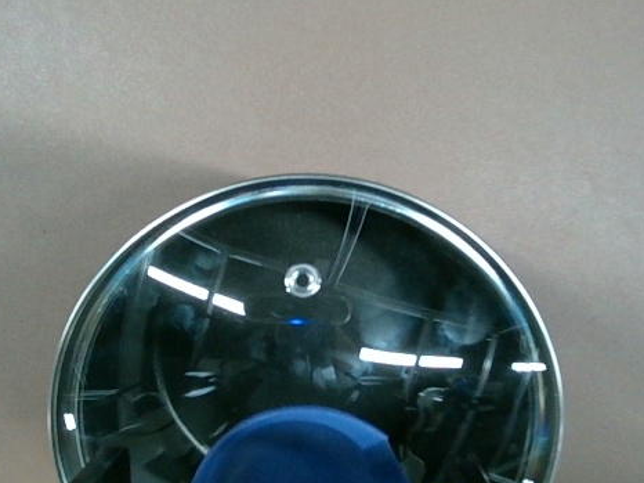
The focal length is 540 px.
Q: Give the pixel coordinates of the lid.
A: (303, 316)
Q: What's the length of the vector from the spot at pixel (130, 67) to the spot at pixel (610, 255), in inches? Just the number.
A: 9.5
